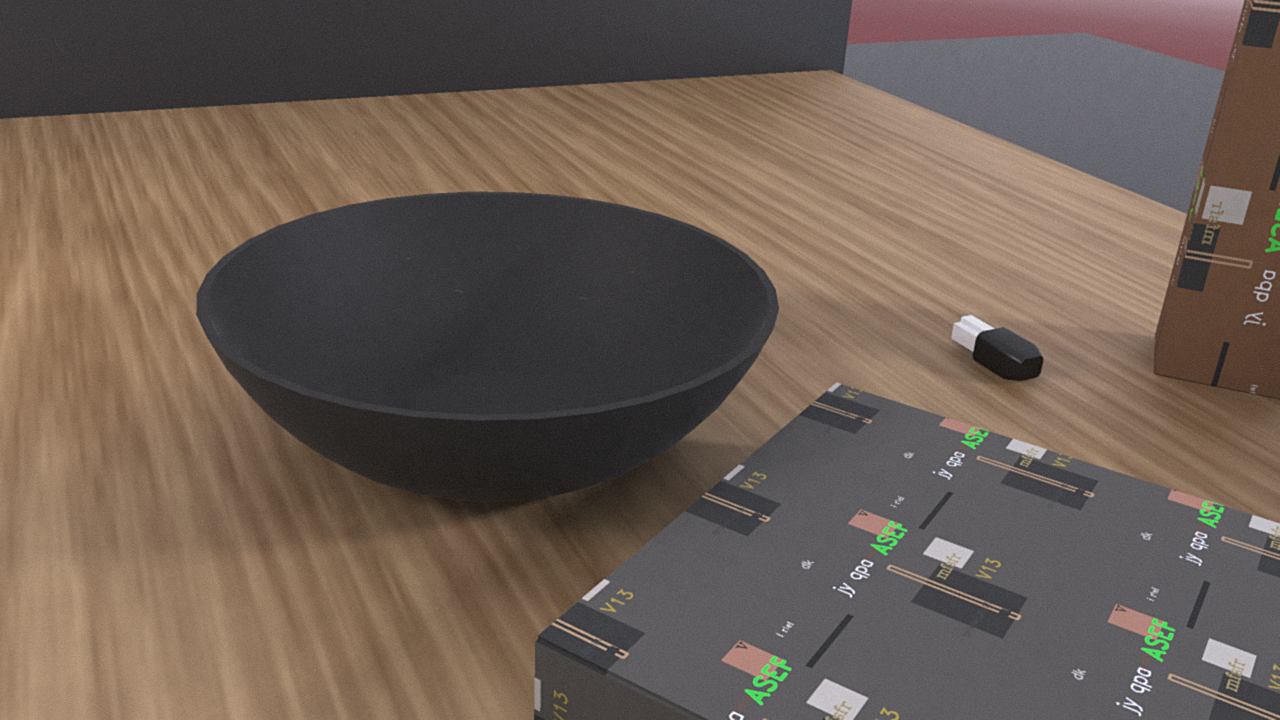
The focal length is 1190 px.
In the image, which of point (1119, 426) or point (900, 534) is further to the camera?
point (1119, 426)

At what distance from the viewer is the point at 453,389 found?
41.0cm

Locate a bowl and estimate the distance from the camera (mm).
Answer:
(487, 337), 435 mm

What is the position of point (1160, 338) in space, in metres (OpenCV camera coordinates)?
(0.202, -0.008, 0.461)

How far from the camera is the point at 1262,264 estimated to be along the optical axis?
0.427 m

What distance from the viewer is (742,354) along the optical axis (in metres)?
0.331

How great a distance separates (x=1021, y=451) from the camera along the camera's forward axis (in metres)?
0.348

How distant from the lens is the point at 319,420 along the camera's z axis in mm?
304

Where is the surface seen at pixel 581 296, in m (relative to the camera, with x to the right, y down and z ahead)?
(-0.022, -0.023, 0.439)

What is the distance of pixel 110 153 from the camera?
640mm

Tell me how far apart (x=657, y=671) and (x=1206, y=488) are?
8.75 inches

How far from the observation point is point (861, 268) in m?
0.543

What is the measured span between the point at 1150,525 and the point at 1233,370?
16.1 cm

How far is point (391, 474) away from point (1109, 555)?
18.8 cm

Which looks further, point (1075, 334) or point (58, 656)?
point (1075, 334)

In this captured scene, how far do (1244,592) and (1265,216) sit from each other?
7.23 inches

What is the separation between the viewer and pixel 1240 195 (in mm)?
421

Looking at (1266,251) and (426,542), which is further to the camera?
(1266,251)
